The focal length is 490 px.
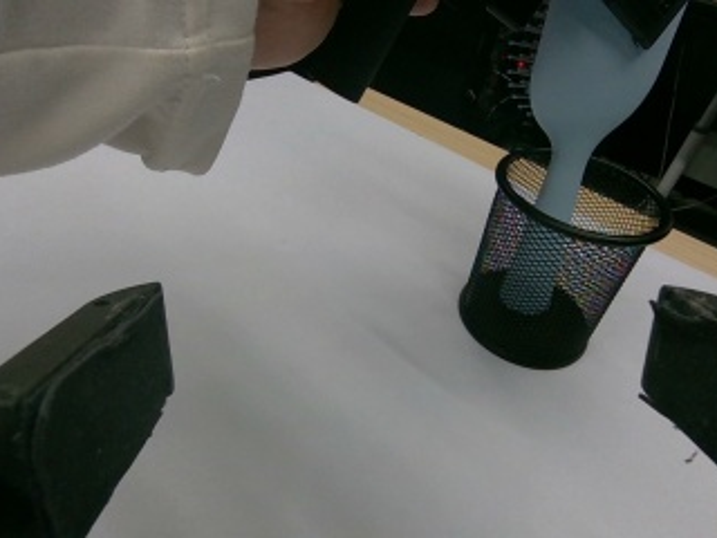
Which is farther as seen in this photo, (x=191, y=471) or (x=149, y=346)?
(x=191, y=471)

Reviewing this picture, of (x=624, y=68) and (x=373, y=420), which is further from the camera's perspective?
(x=373, y=420)

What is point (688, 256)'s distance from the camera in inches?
16.94

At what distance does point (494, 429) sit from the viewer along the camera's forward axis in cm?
24.7

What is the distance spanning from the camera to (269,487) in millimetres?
211

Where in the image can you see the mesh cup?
(561, 270)

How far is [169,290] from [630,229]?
0.262 m

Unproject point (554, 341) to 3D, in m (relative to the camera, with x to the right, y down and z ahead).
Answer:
(0.109, 0.041, 0.270)

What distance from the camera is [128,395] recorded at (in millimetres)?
71

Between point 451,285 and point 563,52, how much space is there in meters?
0.164

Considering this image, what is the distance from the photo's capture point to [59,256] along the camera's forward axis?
30.1cm

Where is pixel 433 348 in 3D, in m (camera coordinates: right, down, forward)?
(0.044, 0.046, 0.283)

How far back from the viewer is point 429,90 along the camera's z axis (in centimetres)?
173.7

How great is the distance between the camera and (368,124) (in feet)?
1.665

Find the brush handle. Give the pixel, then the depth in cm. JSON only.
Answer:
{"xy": [572, 135], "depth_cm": 22.3}

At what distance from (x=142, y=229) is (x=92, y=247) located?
3.3 centimetres

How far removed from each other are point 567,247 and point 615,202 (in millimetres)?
68

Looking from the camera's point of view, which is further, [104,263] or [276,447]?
[104,263]

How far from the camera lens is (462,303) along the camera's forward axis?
304 mm
